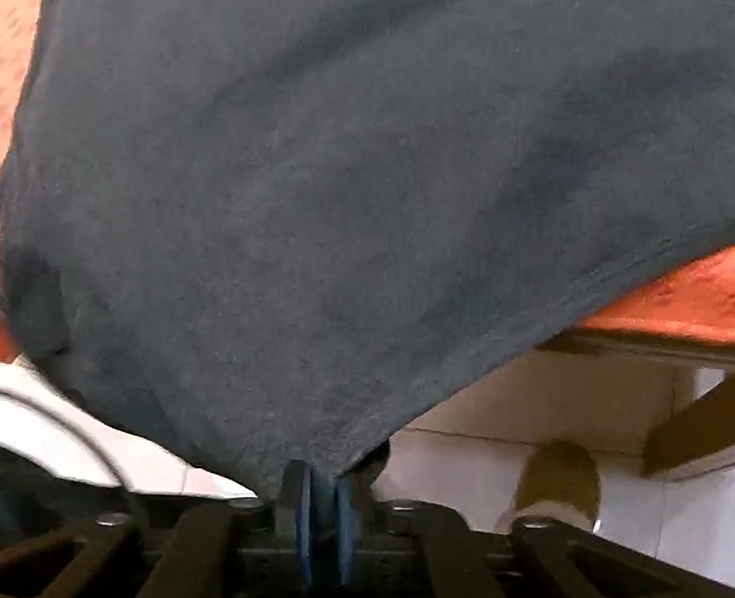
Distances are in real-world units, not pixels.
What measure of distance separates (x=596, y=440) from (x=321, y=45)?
2.741 feet

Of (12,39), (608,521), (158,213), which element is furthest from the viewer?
(608,521)

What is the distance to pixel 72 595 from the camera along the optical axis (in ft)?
0.199

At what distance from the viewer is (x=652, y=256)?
0.199 metres

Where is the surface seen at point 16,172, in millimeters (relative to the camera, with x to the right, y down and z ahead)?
(-189, -72, 290)

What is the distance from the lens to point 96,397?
250 millimetres

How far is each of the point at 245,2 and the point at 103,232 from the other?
0.468ft

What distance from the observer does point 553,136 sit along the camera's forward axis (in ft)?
0.717

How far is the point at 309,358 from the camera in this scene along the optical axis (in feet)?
0.696

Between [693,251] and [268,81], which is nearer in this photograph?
[693,251]

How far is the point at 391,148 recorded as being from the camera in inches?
9.10

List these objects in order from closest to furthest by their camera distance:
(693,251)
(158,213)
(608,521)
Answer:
(693,251)
(158,213)
(608,521)

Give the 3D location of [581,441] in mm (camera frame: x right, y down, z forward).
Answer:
(348, 224, 925)

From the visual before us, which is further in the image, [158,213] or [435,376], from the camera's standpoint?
[158,213]

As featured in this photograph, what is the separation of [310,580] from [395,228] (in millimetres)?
148

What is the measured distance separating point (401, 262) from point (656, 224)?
9.5cm

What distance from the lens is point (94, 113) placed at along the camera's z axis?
0.932ft

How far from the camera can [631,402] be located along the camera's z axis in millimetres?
925

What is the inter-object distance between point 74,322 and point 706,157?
0.275 metres

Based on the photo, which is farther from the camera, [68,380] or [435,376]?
[68,380]

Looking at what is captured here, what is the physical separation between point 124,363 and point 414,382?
0.123m

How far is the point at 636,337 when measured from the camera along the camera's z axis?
0.213 meters

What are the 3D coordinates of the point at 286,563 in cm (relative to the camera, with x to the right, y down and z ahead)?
(-1.2, 4.2, 9.0)
